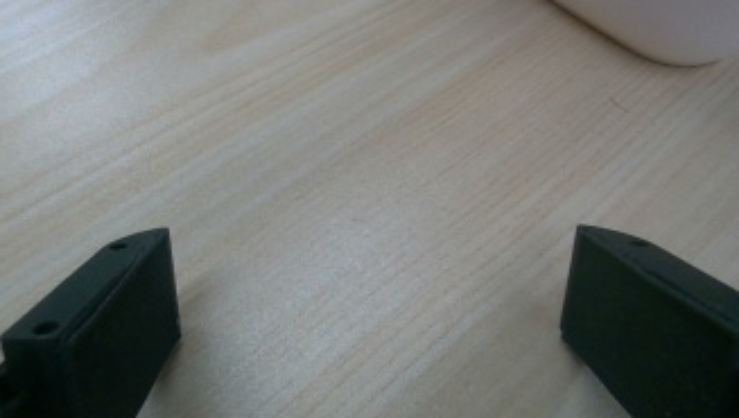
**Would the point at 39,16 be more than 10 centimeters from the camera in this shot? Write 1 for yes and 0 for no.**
1

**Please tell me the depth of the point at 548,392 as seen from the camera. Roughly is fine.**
Approx. 10 centimeters

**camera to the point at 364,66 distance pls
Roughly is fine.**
Approx. 14 centimeters

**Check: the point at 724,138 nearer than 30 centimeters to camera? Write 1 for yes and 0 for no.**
1

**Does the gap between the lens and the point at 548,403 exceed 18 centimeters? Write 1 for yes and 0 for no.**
0

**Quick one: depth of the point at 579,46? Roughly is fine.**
Approx. 16 centimeters

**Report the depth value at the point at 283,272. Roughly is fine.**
Approx. 11 centimeters

